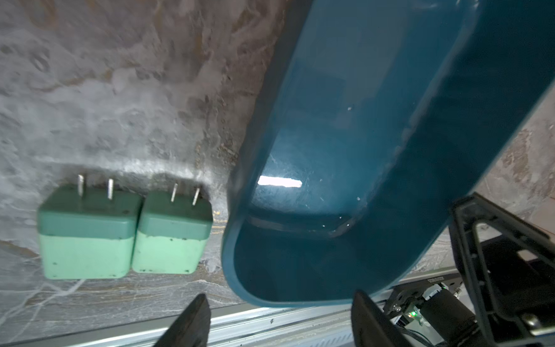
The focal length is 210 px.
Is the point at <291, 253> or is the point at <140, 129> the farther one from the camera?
The point at <291, 253>.
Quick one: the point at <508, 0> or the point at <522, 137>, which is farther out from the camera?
The point at <522, 137>.
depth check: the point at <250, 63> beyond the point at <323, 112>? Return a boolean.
False
